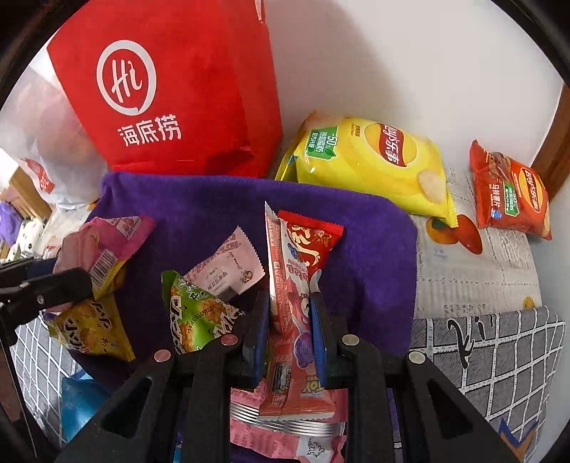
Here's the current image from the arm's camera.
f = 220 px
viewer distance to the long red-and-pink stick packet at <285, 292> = 4.3 inches.
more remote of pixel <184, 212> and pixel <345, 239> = Pixel <184, 212>.
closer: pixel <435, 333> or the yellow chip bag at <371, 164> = Pixel <435, 333>.
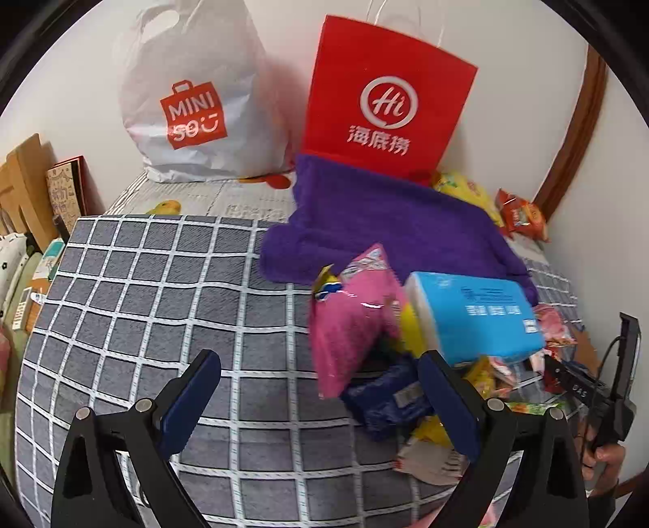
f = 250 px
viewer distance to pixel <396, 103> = 11.0 inches.
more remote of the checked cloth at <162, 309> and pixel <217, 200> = Pixel <217, 200>.
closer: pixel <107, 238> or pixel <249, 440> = Pixel <249, 440>.
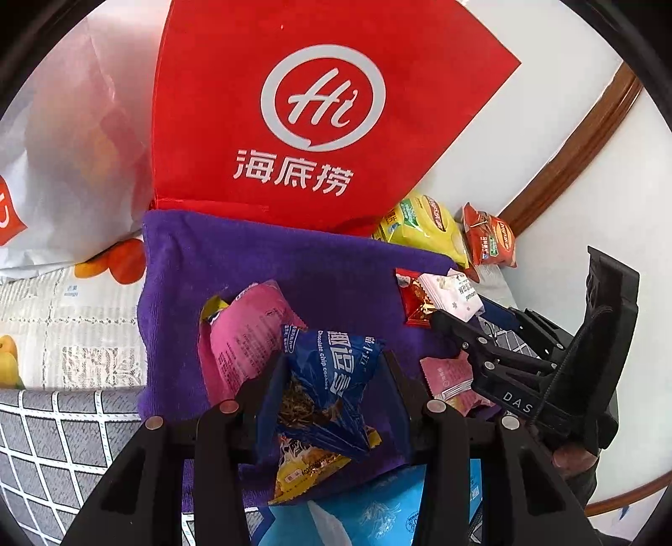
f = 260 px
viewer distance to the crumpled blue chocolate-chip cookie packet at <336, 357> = 4.2 inches.
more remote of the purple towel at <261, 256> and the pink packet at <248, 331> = The purple towel.
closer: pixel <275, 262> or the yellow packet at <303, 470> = The yellow packet at <303, 470>.
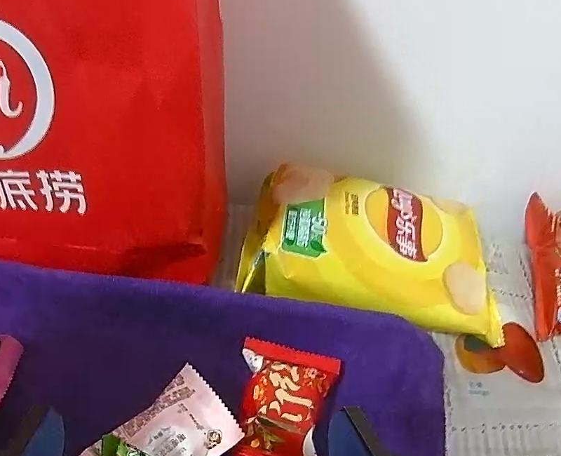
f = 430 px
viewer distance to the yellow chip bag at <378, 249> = 10.7 inches.
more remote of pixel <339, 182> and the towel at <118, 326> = Pixel <339, 182>.
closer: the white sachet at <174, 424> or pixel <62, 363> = The white sachet at <174, 424>.
